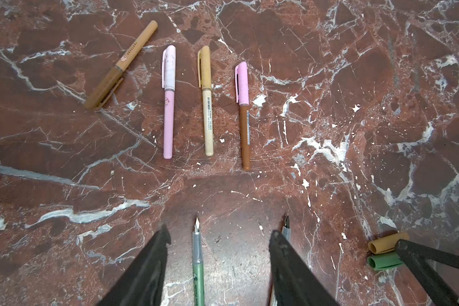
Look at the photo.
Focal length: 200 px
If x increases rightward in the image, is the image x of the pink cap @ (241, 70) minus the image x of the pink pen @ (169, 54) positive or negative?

Positive

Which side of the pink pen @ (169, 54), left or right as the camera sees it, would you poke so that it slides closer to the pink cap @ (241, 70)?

Left

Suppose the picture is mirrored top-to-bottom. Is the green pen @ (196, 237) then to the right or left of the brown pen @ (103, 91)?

Right

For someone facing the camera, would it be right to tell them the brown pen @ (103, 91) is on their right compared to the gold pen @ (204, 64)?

Yes

